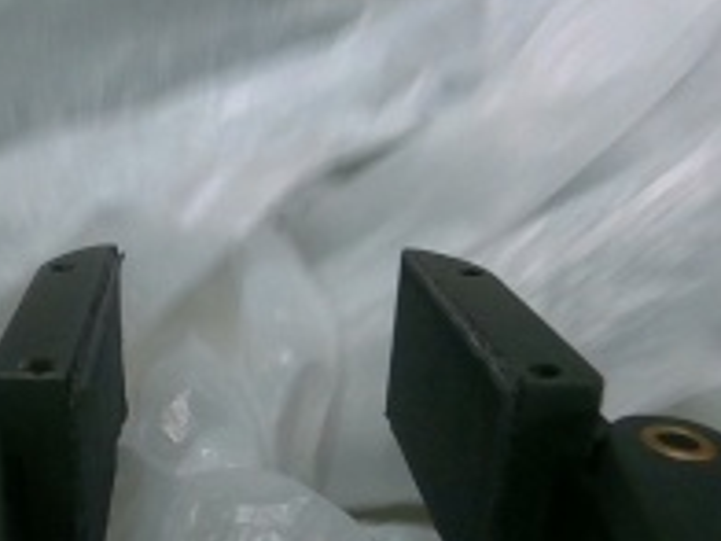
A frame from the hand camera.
Estimate depth: the spot at pixel column 60, row 211. Measure in centimetres.
=> 31.6
Checking: how far is the spot at pixel column 163, row 68 from my camera right now, in centimetres?
=> 36.5
Quick one: depth of the spot at pixel column 23, row 171, in centimetres?
=> 32.4
Depth to the spot at pixel column 90, row 215, please. Measure in centimetres.
=> 31.5
Tell me the distance between the spot at pixel column 163, row 68 and the spot at pixel column 27, row 222. Measure in centimetres.
=> 10.1
Any idea how far the spot at pixel column 23, row 171 is from the spot at pixel column 60, row 211, in centimetres?
=> 2.8
quick q: the spot at pixel column 27, row 222 under 10 centimeters from the cam? Write 1 for yes and 0 for no.
=> 0
